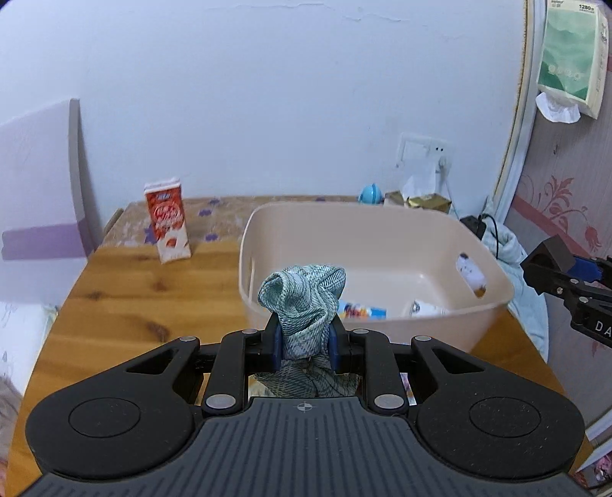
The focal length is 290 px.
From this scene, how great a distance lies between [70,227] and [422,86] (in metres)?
0.92

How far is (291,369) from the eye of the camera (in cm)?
12.7

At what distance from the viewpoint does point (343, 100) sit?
57.6 cm

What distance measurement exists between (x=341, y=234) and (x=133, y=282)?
334mm

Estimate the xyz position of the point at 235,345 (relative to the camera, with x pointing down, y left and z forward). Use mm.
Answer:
(32, 23, 90)

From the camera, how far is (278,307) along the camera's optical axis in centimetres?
13.1

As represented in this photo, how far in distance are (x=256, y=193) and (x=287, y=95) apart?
246mm

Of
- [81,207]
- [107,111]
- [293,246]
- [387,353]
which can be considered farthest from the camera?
[81,207]

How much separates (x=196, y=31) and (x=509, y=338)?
80.8cm

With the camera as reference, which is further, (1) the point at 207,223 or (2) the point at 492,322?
(1) the point at 207,223

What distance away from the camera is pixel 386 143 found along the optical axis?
649 mm

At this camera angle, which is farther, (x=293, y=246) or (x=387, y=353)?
(x=293, y=246)

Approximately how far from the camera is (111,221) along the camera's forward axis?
530 millimetres

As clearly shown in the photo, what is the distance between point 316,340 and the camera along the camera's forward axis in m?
0.12

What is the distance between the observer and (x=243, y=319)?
14.18 inches

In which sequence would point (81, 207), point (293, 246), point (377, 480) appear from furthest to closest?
point (81, 207) → point (293, 246) → point (377, 480)

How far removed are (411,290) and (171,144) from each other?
0.58m

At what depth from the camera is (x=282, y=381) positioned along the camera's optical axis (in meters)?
0.13

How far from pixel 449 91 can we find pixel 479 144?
0.20 meters

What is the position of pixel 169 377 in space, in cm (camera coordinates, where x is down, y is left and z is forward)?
(3.5, 3.8, 6.7)

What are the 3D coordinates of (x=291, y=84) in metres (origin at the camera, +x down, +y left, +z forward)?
(-0.357, 0.030, 0.539)

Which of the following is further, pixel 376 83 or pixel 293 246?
pixel 376 83

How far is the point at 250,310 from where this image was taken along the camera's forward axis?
0.21 metres
